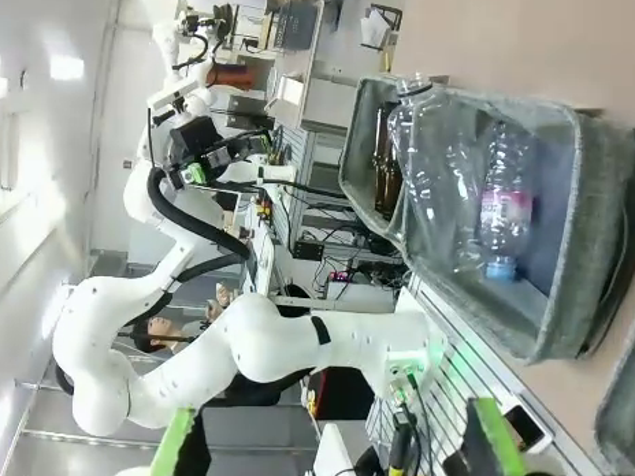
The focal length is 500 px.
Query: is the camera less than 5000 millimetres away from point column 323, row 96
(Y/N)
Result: Y
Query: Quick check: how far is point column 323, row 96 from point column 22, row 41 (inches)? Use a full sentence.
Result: The direct distance between point column 323, row 96 and point column 22, row 41 works out to 84.2 inches.
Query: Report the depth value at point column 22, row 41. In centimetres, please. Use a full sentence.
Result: The depth of point column 22, row 41 is 279.7 centimetres.
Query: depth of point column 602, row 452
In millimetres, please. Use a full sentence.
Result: From the lens, point column 602, row 452 is about 278 millimetres away.
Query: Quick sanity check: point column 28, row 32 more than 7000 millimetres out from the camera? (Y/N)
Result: N
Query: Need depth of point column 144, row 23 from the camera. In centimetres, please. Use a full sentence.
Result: Seen from the camera, point column 144, row 23 lies at a depth of 496.5 centimetres.
